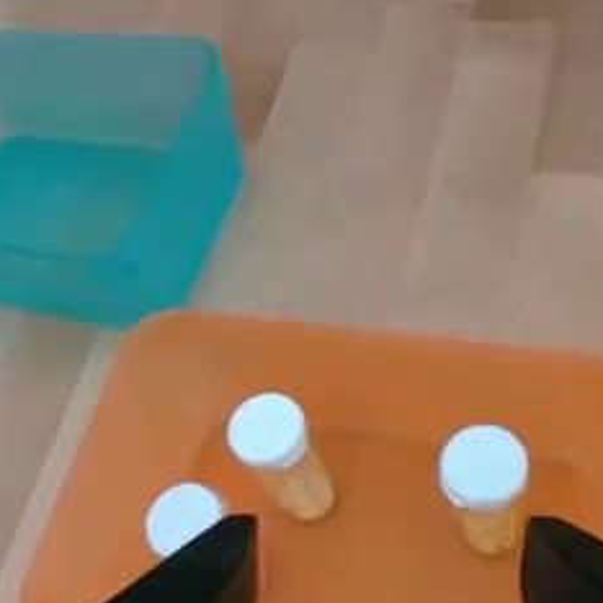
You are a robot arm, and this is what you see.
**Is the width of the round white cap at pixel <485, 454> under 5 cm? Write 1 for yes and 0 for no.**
1

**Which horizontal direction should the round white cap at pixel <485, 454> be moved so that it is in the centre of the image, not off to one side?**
left

